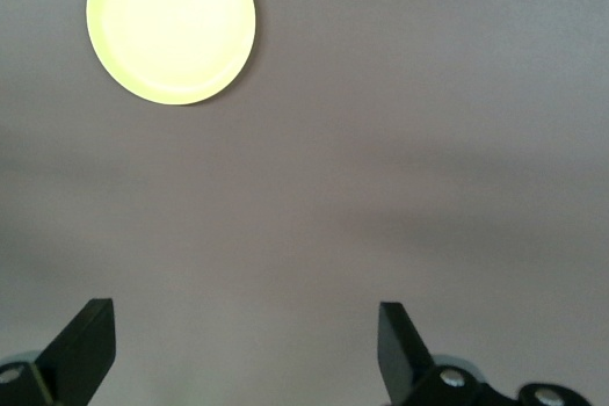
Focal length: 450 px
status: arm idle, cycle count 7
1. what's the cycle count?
7
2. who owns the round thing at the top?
can't tell from the photo
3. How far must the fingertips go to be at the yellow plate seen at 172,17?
16.1 inches.
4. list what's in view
round yellow-green plate, two black gripper fingers, grey surface
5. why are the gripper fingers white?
They aren't white, the gripper fingers are black.
